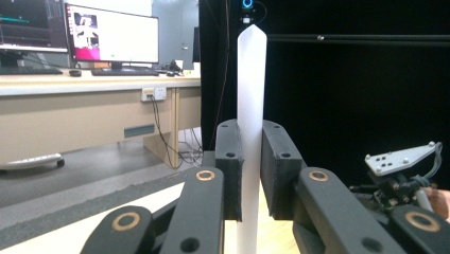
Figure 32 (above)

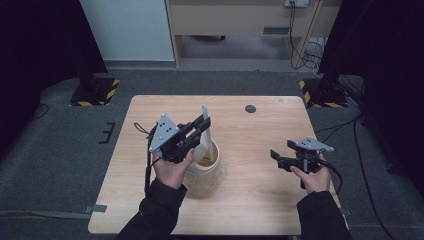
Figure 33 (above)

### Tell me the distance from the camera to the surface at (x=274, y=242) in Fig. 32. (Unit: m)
~0.448 meters

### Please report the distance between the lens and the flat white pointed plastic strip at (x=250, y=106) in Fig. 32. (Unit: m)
~0.103 meters

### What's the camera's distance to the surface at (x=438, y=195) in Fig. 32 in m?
~0.296 meters

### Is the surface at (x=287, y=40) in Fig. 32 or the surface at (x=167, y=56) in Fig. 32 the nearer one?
The surface at (x=287, y=40) in Fig. 32

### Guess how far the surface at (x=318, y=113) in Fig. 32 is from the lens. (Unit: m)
~1.240 meters

